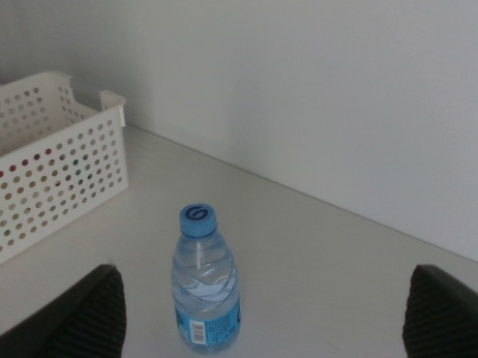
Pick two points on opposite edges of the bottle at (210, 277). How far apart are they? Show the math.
Actual size ≈ 6.0 cm
Edges: (171, 281), (237, 275)
Size in pixels = √((237 - 171)² + (281 - 275)²) = 66 px
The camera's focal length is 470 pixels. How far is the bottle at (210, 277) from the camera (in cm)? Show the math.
Distance = focal length × actual size / size in pixels = 470 × 6.0 / 66 = 42.7 cm
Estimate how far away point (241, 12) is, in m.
0.597
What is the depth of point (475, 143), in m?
0.502
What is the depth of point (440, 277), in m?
0.106
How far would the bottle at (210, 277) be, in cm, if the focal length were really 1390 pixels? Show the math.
Distance = focal length × actual size / size in pixels = 1390 × 6.0 / 66 = 126.4 cm
